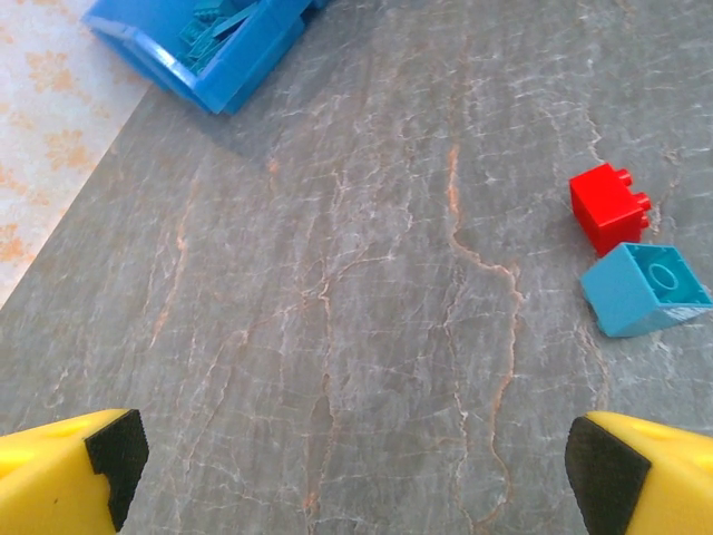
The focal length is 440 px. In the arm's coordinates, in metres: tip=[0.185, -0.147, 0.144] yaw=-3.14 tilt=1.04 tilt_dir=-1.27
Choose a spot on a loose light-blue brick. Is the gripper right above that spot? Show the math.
Loose light-blue brick: at (646, 290)
Where the gripper would land: (495, 477)
Error right in the image ≈ 0.078 m
Error up in the image ≈ 0.064 m
Image right, in the arm's axes = (cos(yaw), sin(yaw)) = (cos(-3.14), sin(-3.14)) = (-1.000, -0.002)
Image up, in the arm's axes = (-sin(yaw), cos(yaw)) = (0.002, -1.000)
Move = error right × image right + error up × image up = 0.078 × (-1.000, -0.002) + 0.064 × (0.002, -1.000) = (-0.078, -0.064) m
Goal = tip + move = (0.185, -0.147) + (-0.078, -0.064) = (0.107, -0.211) m
Distance to move = √((-0.078)² + (-0.064)²) = 0.101 m
Lined up (within 0.02 m)? 0.101 ≥ 0.02, so no
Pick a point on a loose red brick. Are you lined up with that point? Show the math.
Loose red brick: at (606, 206)
Where the gripper would land: (495, 477)
Error right in the image ≈ 0.074 m
Error up in the image ≈ 0.107 m
Image right, in the arm's axes = (cos(yaw), sin(yaw)) = (cos(-3.14), sin(-3.14)) = (-1.000, -0.002)
Image up, in the arm's axes = (-sin(yaw), cos(yaw)) = (0.002, -1.000)
Move = error right × image right + error up × image up = 0.074 × (-1.000, -0.002) + 0.107 × (0.002, -1.000) = (-0.074, -0.107) m
Goal = tip + move = (0.185, -0.147) + (-0.074, -0.107) = (0.111, -0.254) m
Distance to move = √((-0.074)² + (-0.107)²) = 0.130 m
Lined up (within 0.02 m)? 0.130 ≥ 0.02, so no
